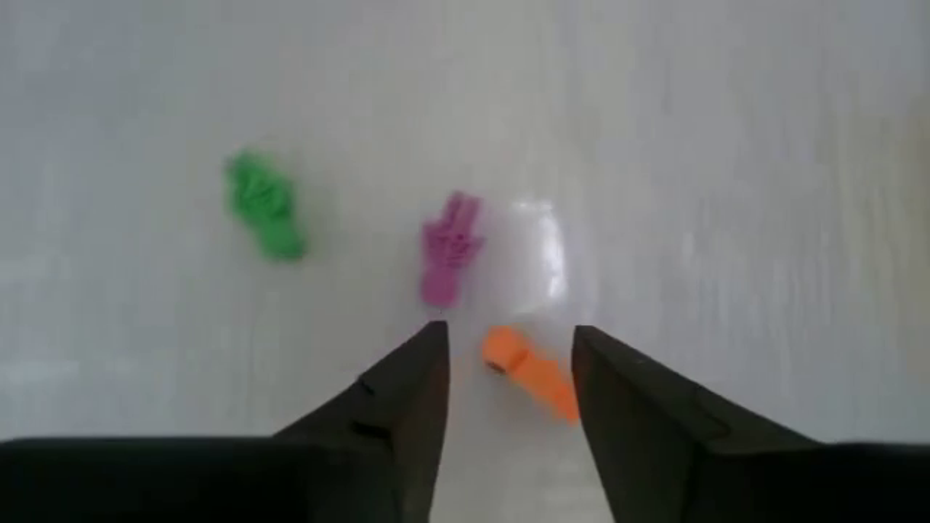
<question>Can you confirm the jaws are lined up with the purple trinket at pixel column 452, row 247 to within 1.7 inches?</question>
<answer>yes</answer>
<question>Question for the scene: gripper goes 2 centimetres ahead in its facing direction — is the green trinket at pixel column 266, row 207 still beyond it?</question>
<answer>yes</answer>
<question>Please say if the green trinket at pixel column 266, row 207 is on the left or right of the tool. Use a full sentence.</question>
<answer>The green trinket at pixel column 266, row 207 lies to the gripper's left.</answer>
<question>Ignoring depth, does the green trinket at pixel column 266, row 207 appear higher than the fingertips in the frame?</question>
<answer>Yes.</answer>
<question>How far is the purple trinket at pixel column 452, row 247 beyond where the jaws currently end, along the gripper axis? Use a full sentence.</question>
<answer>The remaining forward travel before the fingers are even with the purple trinket at pixel column 452, row 247 is 1.8 inches.</answer>
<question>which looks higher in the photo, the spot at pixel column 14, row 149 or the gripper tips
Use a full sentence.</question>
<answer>The spot at pixel column 14, row 149 is higher in the photo.</answer>
